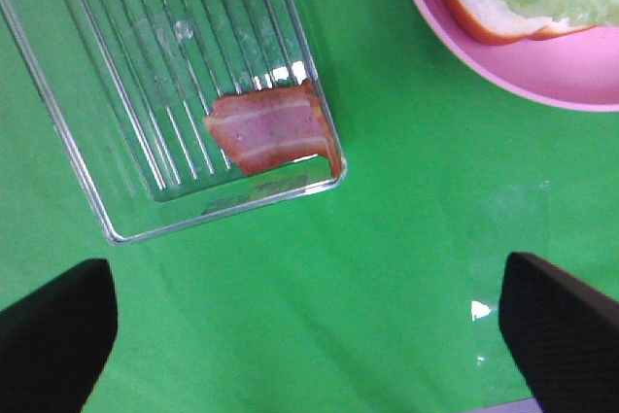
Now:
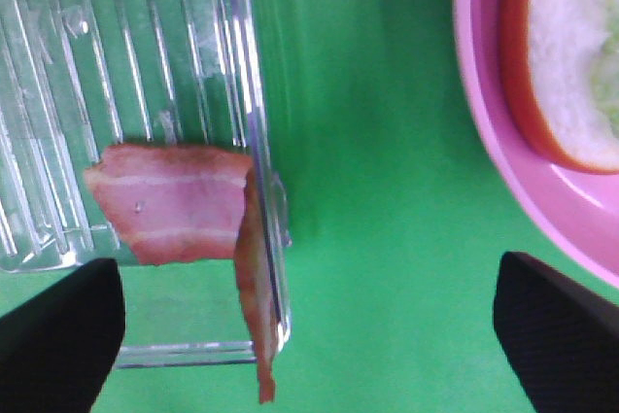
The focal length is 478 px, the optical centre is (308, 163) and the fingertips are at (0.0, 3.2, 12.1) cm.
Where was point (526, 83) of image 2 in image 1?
out of view
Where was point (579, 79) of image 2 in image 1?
out of view
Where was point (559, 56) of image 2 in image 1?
out of view
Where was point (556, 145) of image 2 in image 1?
[482, 28]
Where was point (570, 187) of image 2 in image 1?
[506, 58]
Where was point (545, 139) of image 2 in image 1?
[475, 26]
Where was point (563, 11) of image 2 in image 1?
out of view
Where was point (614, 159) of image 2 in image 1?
[520, 28]
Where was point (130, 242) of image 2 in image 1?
[237, 161]
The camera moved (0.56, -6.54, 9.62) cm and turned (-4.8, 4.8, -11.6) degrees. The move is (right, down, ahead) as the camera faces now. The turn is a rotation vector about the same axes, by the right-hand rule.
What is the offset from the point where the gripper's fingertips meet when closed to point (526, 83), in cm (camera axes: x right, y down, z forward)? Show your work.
Match in image 1: out of view, so can't triangulate
Depth by eye ~ 14.1 cm
Right of the camera = (x - centre x) * depth / focal length = (526 - 308) * 14.1 / 478 = 6.4 cm
Down from the camera = (y - centre y) * depth / focal length = (83 - 163) * 14.1 / 478 = -2.4 cm
From the fingertips = (right, down, depth) - fingertips = (6.4, -2.4, 14.1) - (0.0, 3.2, 12.1) = (6.4, -5.6, 2.0) cm
Would closing now pinch that exact spot? no
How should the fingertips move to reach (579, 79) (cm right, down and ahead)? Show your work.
Match in image 1: out of view, so can't triangulate
Depth by eye ~ 13.7 cm
Right of the camera = (x - centre x) * depth / focal length = (579 - 308) * 13.7 / 478 = 7.8 cm
Down from the camera = (y - centre y) * depth / focal length = (79 - 163) * 13.7 / 478 = -2.4 cm
From the fingertips = (right, down, depth) - fingertips = (7.8, -2.4, 13.7) - (0.0, 3.2, 12.1) = (7.8, -5.6, 1.6) cm
Would closing now pinch that exact spot? no
